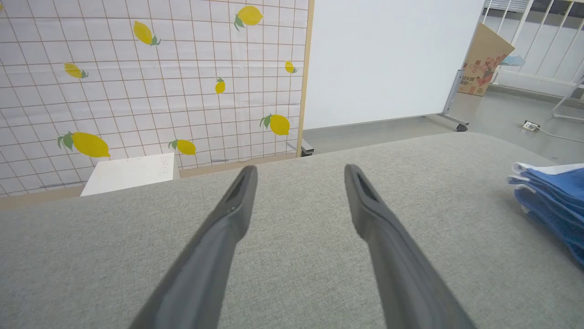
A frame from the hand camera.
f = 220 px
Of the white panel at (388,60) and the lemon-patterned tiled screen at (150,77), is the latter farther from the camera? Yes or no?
no

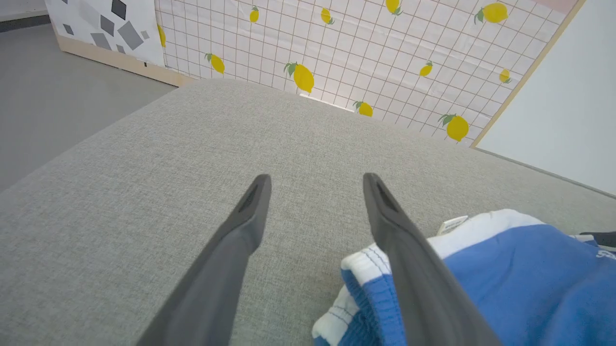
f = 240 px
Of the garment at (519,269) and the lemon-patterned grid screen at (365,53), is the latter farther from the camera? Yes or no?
yes

